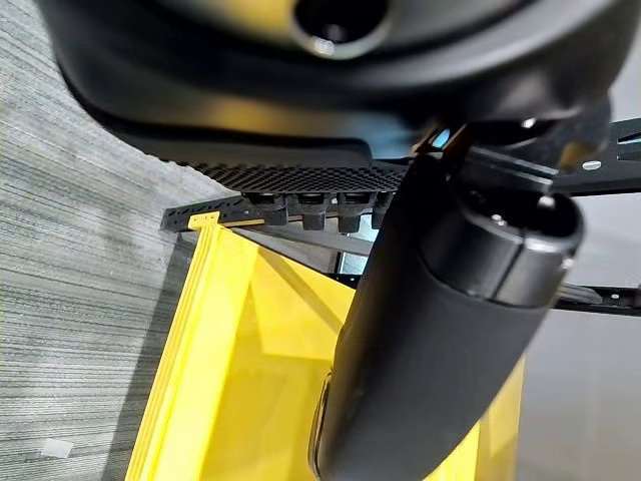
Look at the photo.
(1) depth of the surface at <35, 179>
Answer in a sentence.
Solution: The surface at <35, 179> lies at roughly 476 millimetres from the camera.
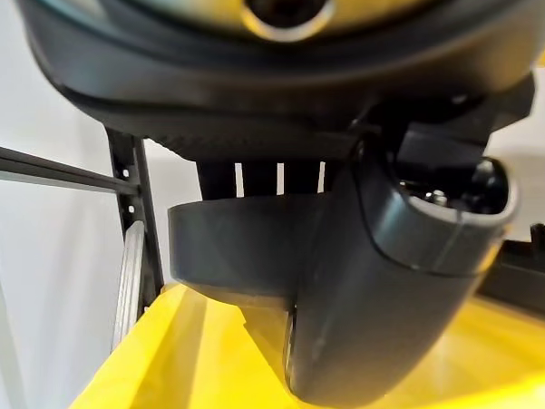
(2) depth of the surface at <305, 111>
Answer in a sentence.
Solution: The surface at <305, 111> lies at roughly 62 millimetres from the camera.
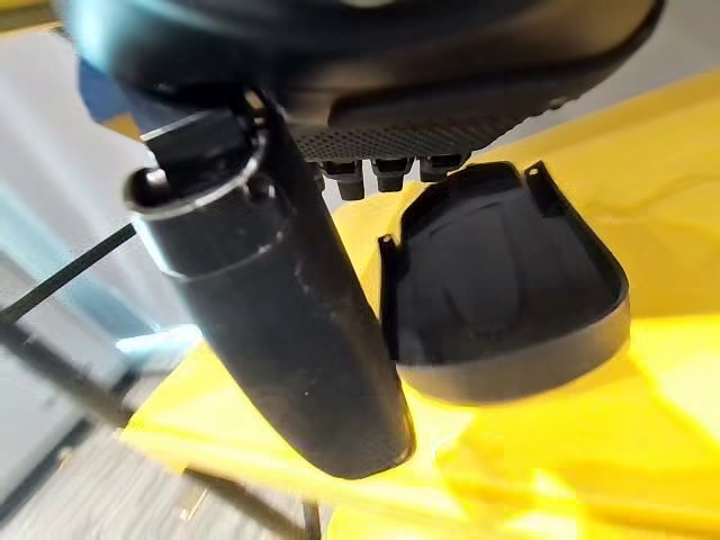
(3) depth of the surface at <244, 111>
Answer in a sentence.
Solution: The surface at <244, 111> lies at roughly 52 millimetres from the camera.
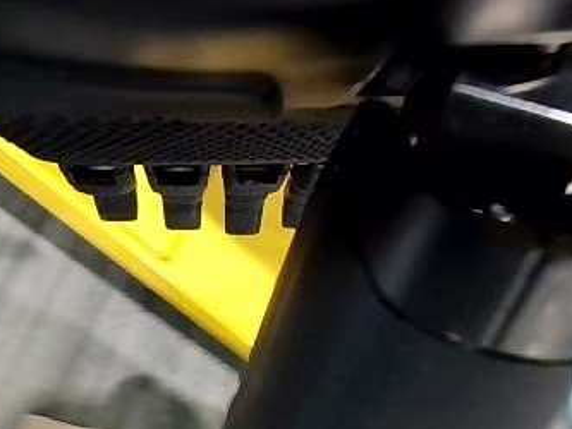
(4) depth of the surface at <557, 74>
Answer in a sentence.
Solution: The surface at <557, 74> lies at roughly 57 millimetres from the camera.
